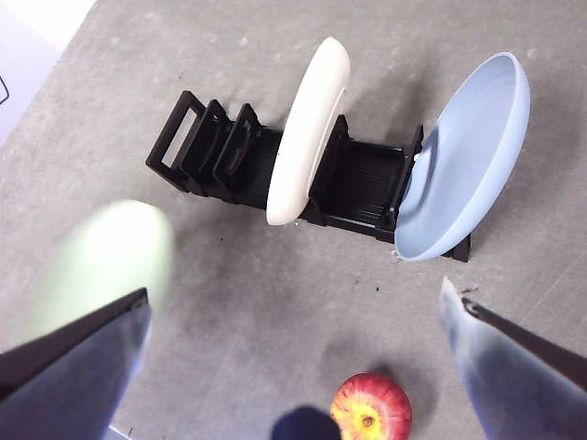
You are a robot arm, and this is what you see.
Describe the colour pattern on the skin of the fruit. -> The fruit's skin is mostly red with yellow patches and streaks.
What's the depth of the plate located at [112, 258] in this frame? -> 24 in
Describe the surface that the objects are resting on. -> The objects are resting on a flat, grey surface with some small specks and marks.
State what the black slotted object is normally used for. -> It is normally used for holding plates or other dishes upright.
